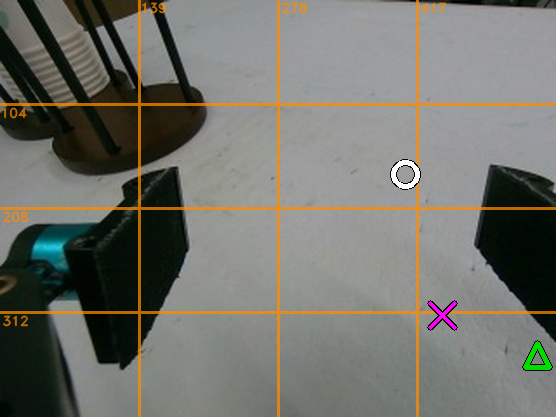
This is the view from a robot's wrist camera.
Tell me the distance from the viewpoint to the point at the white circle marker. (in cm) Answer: 19.1 centimetres
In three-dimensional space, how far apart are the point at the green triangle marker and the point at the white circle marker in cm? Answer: 10.1 centimetres
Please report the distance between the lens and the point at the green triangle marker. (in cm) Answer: 11.5 centimetres
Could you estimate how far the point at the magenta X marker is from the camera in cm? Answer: 13.1 centimetres
